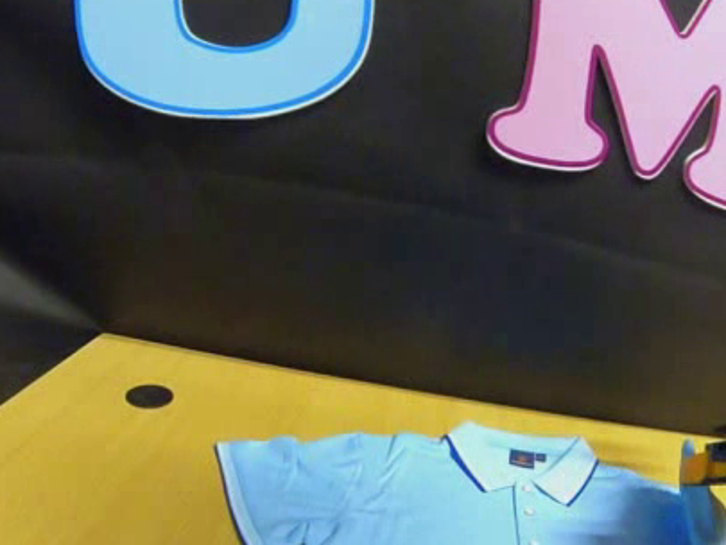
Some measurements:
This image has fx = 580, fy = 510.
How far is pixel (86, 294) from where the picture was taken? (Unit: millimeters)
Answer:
645 millimeters
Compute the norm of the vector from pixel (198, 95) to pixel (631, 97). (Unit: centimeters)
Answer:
40.2 centimeters
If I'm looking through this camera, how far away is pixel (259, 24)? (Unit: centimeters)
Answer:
47.7 centimeters
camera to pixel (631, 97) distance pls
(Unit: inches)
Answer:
18.7 inches
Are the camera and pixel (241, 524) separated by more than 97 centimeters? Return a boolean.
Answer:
false
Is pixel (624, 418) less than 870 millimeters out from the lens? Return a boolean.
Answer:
true
